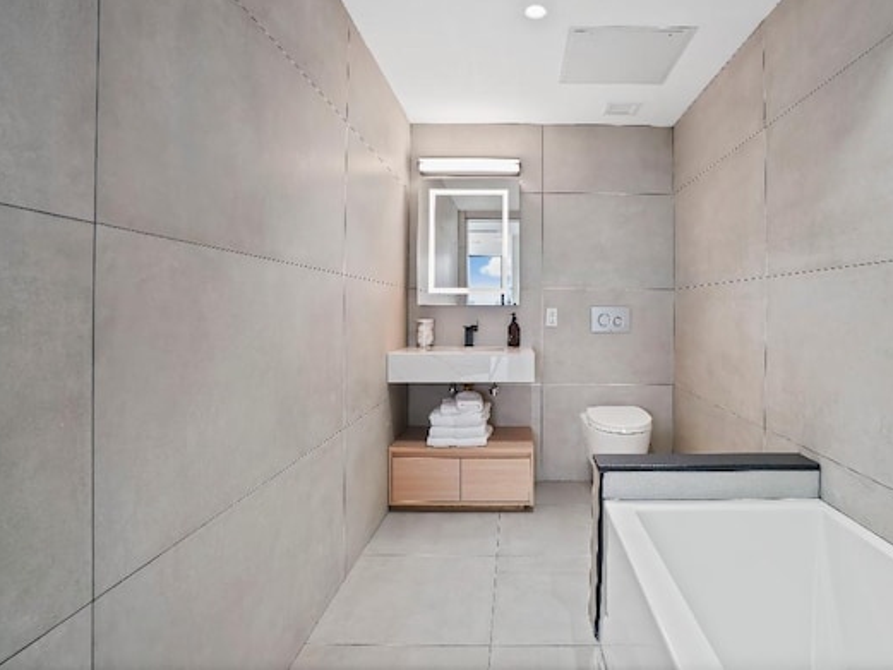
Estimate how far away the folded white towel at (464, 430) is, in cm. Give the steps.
Opposite edges: (428, 434), (492, 430)
Actual size ≈ 37.0 cm
Apparent size = √((492 − 428)² + (434 − 430)²) = 64 px
Focal length ≈ 530 px
Distance from the camera = focal length × actual size / apparent size = 530 × 37.0 / 64 = 306.4 cm
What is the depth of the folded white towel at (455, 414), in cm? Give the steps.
Opposite edges: (428, 417), (490, 414)
Actual size ≈ 35.9 cm
Apparent size = √((490 − 428)² + (417 − 414)²) = 62 px
Distance from the camera = focal length × actual size / apparent size = 530 × 35.9 / 62 = 306.9 cm
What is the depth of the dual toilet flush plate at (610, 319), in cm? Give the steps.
Opposite edges: (590, 319), (630, 319)
Actual size ≈ 26.8 cm
Apparent size = 630 − 590 = 40 px
Distance from the camera = focal length × actual size / apparent size = 530 × 26.8 / 40 = 355.1 cm
